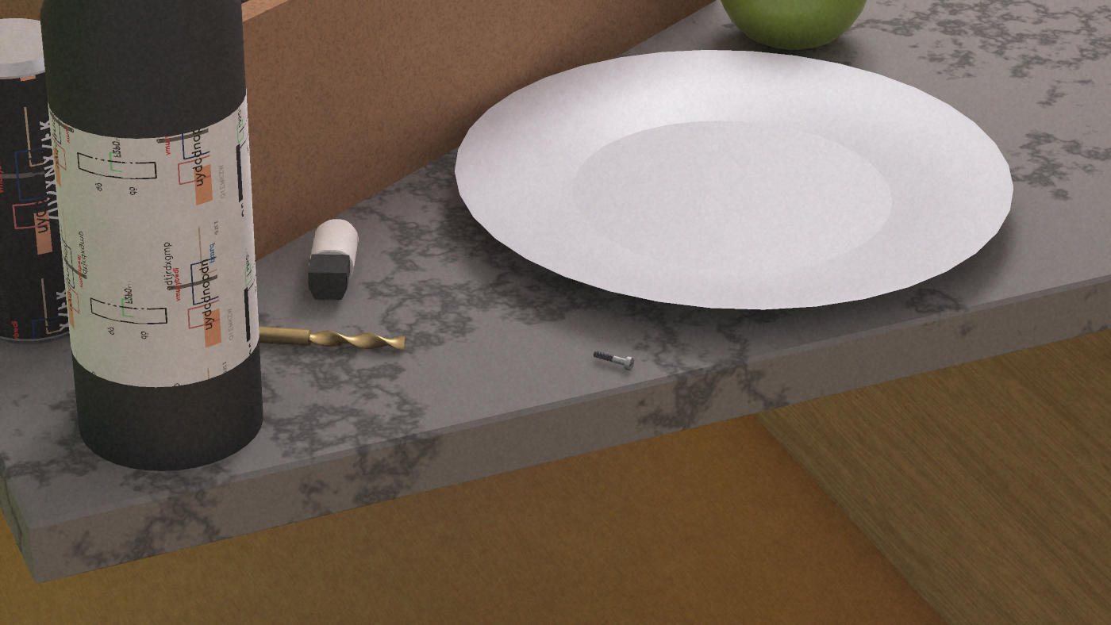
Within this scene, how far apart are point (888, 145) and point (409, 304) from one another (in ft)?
0.885

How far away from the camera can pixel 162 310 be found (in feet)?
3.445

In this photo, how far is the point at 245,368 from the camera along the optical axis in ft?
3.570

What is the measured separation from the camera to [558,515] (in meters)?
2.462

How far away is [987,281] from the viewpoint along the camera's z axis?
4.025ft

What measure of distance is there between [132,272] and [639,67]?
41.3 cm

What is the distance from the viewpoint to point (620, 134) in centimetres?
134.0

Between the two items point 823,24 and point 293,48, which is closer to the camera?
point 293,48

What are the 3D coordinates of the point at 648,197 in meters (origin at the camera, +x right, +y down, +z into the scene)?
(0.044, -0.055, 1.285)

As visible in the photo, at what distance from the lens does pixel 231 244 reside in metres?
1.054

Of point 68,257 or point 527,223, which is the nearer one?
point 68,257

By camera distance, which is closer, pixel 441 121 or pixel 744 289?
pixel 744 289

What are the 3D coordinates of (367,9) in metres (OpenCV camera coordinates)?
(-0.086, -0.139, 1.243)

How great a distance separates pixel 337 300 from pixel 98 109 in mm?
223

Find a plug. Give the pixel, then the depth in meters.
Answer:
[332, 259], 1.206 meters

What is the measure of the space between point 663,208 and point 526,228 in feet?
0.248

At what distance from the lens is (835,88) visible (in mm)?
1368

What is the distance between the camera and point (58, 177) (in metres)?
1.044
